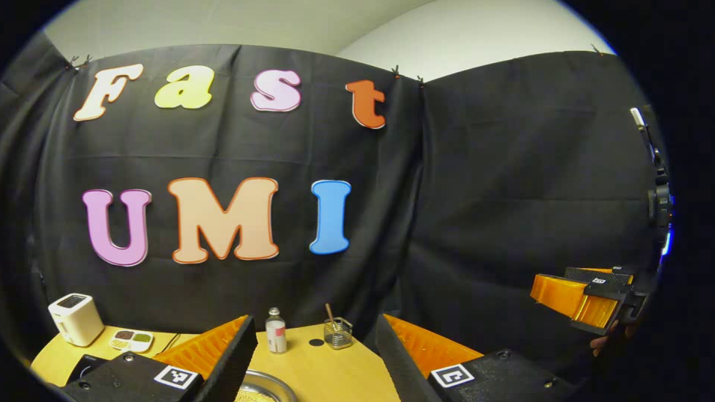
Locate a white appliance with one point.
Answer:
[76,318]

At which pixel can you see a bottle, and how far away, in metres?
(276,331), 0.589 metres

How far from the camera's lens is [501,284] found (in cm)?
73.1

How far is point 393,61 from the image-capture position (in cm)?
141.3

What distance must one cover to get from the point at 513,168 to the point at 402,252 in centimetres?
63.7

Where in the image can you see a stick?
(330,315)

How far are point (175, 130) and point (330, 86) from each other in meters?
0.660

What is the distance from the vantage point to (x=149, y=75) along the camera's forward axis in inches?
21.92

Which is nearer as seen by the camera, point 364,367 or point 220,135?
point 364,367

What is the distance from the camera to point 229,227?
0.691 m

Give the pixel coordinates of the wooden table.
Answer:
[345,394]

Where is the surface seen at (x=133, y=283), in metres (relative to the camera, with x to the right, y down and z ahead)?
(-0.745, 0.319, 0.499)

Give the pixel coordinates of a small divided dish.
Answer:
(132, 340)

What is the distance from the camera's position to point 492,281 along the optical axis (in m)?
0.761

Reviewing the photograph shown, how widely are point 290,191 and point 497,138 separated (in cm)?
81.1

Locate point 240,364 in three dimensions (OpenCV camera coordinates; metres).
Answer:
(-0.057, 0.099, 0.087)

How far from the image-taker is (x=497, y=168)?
2.526 ft

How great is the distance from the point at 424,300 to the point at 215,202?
0.949 m

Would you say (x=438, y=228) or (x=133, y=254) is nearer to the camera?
(x=133, y=254)

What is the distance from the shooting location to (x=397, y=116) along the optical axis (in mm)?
1037

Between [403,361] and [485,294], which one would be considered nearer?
[403,361]

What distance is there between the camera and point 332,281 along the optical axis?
0.889 m
